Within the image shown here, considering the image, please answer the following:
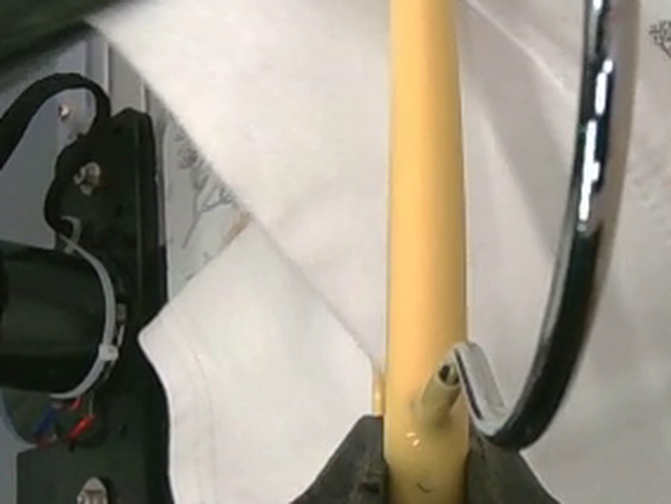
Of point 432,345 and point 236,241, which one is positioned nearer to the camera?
point 432,345

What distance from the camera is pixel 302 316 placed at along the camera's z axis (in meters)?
0.338

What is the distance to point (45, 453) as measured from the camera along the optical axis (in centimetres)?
44.8

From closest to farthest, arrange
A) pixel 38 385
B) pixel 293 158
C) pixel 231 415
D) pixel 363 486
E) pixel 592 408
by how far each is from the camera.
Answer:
pixel 363 486, pixel 293 158, pixel 592 408, pixel 231 415, pixel 38 385

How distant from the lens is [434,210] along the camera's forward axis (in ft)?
0.438

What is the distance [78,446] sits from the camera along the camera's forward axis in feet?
1.395

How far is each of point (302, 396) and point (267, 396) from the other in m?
0.016

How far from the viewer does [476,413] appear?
112mm

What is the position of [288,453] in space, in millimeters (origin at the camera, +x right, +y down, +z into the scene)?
(-16, 72, 330)

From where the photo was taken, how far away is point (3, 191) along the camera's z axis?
533 mm

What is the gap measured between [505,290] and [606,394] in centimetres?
5.8

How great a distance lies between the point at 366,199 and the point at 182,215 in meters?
0.236

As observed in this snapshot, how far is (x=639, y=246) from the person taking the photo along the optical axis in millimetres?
210

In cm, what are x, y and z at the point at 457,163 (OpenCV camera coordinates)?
(1.9, -1.3, 14.0)

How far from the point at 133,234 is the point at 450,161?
0.989ft

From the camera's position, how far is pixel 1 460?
19.06 inches

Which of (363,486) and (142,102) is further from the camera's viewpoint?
(142,102)
